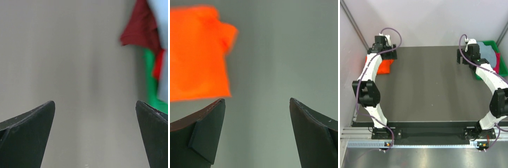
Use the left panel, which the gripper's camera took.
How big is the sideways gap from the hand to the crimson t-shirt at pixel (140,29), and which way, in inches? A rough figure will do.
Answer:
My estimate is 4 inches to the right.
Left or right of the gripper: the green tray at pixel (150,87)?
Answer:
I'd say right.
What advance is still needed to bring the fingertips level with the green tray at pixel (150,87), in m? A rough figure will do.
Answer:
It's 0.09 metres.
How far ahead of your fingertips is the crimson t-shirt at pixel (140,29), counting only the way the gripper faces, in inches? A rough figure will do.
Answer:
Roughly 7 inches.
